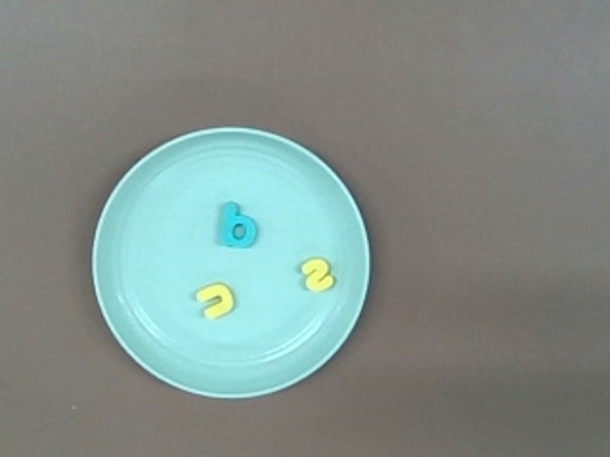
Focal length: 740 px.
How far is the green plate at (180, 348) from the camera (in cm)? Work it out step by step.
Physical size ≈ 20.0 cm
Edges: (92, 263), (370, 263)
Size in pixels = 370 - 92 = 278 px
Depth = focal length · physical size / size in pixels = 740 · 20.0 / 278 = 53.2 cm
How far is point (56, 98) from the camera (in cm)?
53.6
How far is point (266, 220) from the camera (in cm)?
54.6
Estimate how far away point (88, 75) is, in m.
0.533
